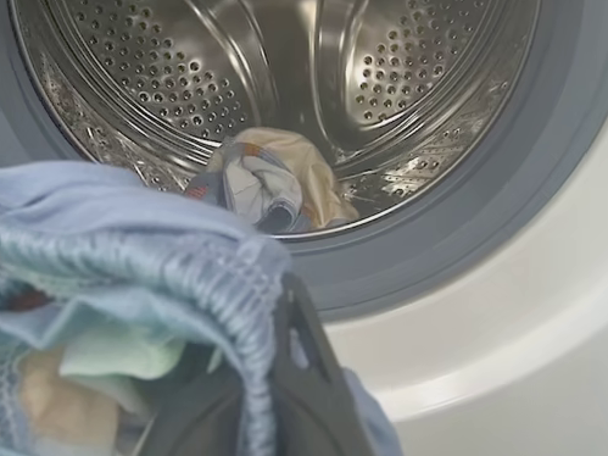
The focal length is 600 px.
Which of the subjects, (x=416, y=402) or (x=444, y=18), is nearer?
(x=416, y=402)

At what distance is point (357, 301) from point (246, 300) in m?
0.291

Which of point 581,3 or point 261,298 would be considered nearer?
point 261,298

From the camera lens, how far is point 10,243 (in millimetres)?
86

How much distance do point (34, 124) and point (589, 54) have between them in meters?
0.300

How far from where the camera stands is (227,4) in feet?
1.854

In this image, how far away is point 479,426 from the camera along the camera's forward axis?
0.405 metres

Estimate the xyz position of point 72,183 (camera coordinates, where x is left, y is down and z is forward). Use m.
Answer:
(0.041, -0.008, 0.105)

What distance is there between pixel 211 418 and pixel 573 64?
0.912 feet

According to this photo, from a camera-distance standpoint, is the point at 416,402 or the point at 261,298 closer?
the point at 261,298

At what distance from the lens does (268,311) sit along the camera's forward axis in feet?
0.279

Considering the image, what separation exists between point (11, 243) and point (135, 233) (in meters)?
0.018

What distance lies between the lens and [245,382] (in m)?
0.080

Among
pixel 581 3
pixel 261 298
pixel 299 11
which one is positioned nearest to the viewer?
pixel 261 298

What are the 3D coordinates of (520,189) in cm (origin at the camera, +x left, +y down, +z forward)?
(-11.7, -2.1, 33.2)

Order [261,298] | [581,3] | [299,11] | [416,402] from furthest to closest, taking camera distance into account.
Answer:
[299,11] → [416,402] → [581,3] → [261,298]

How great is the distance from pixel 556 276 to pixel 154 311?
1.060 ft

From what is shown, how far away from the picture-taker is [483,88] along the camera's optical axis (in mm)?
604

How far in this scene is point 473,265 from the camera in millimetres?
361

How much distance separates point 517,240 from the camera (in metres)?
0.353

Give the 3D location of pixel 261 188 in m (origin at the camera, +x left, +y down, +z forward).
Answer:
(0.038, -0.034, 0.509)

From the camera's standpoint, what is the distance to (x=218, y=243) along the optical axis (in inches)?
3.56

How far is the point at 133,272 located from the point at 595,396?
0.384m
